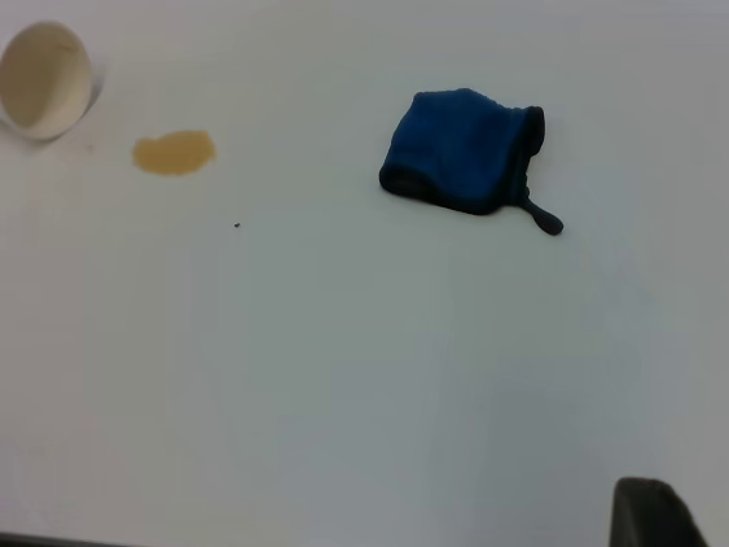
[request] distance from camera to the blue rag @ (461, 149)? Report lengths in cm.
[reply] 62.5 cm
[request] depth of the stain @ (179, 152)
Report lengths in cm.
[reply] 64.1 cm
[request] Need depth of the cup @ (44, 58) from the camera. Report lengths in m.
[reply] 0.651 m
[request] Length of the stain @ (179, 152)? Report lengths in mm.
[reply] 67 mm
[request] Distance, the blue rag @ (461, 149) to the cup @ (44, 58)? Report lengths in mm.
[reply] 350 mm
